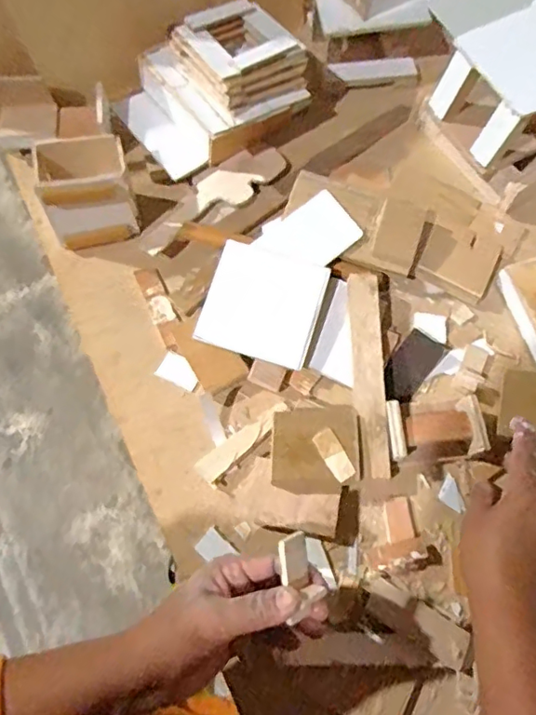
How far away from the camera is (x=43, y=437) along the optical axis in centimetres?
128.2

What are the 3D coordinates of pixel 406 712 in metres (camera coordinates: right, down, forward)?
(0.105, 0.269, 0.410)

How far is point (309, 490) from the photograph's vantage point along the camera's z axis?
44.0 centimetres

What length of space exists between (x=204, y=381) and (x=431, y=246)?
10.01 inches

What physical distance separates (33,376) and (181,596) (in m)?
1.090

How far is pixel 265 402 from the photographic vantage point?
0.489 metres

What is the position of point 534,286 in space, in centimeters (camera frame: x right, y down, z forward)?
(25.2, -6.7, 51.2)

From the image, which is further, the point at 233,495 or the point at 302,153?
the point at 302,153

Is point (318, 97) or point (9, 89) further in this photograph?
point (318, 97)

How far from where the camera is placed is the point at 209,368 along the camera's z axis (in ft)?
1.619

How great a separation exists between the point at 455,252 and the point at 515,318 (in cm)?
8.6

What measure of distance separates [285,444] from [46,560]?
3.193 ft

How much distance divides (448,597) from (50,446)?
1.070 metres

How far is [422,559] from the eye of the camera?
451 mm

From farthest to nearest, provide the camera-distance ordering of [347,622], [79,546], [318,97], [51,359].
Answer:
[51,359] > [79,546] > [318,97] > [347,622]

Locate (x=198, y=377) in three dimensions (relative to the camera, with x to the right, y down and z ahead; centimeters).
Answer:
(-6.3, 1.8, 49.5)

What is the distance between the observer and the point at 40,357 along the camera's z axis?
132.1cm

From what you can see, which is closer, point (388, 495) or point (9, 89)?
point (388, 495)

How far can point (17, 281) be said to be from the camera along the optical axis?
1407 mm

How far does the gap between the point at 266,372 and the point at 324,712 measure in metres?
0.270

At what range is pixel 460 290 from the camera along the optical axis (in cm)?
51.9

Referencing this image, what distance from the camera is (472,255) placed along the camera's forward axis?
1.727 ft

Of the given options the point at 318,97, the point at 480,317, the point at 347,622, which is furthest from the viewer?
the point at 318,97
